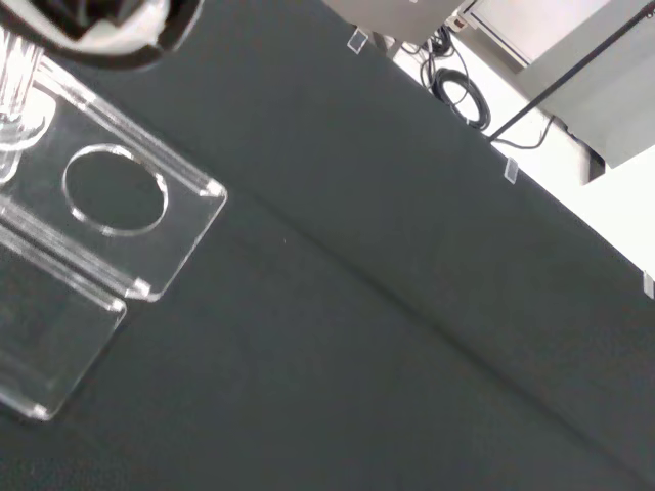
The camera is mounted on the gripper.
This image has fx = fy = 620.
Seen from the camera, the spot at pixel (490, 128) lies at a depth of two thousand three hundred ten millimetres.
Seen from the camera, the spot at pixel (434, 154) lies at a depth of seven hundred sixty-eight millimetres.
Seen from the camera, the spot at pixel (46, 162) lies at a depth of two hundred sixty-nine millimetres.
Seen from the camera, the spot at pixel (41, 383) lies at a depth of four hundred two millimetres.
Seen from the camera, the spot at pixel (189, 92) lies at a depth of five hundred eighty-nine millimetres.
